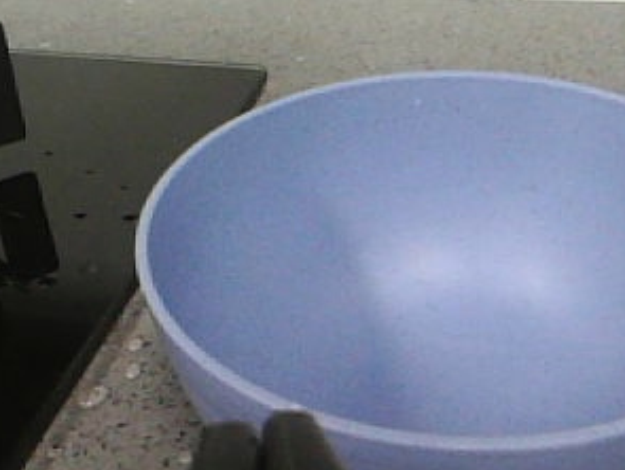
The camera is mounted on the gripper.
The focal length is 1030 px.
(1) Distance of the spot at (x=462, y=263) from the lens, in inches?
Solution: 12.3
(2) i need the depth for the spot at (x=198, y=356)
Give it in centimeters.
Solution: 20.6
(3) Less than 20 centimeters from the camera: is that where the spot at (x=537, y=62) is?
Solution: no
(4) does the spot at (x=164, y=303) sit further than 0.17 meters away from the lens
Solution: yes
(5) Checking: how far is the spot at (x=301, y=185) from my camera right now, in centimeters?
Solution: 29.7
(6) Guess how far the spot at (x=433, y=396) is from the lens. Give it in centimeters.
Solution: 28.7
